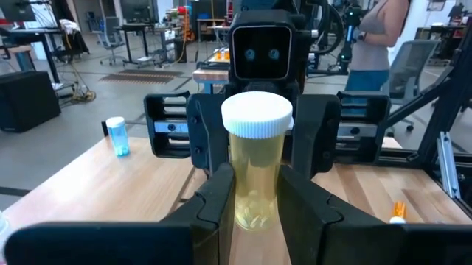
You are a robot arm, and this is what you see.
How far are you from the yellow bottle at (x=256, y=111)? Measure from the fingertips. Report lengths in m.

0.037 metres

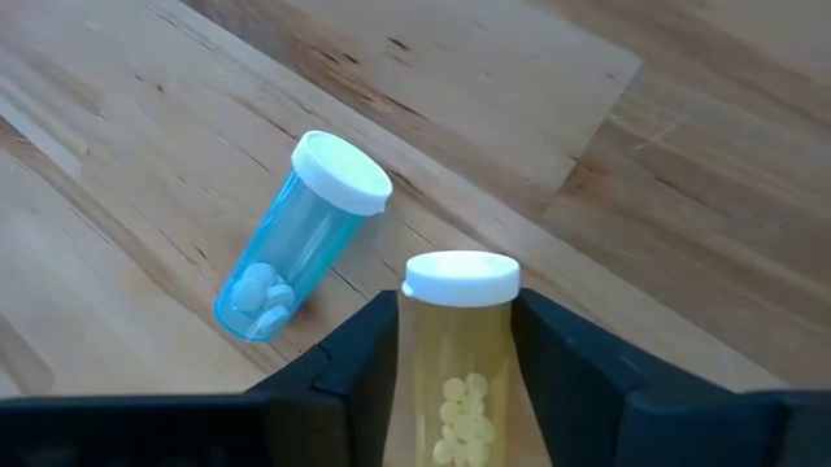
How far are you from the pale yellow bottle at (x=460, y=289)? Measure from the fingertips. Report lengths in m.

0.017 metres

